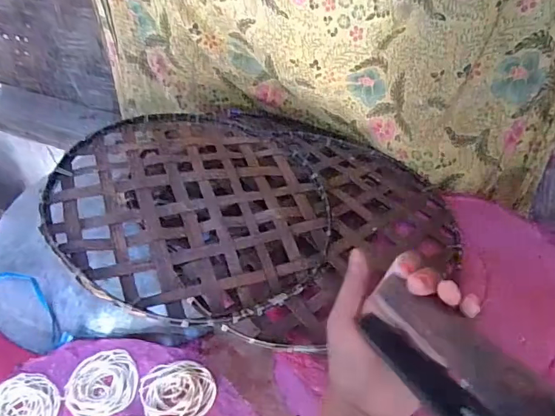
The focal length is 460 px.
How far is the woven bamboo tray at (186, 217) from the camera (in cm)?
60.5
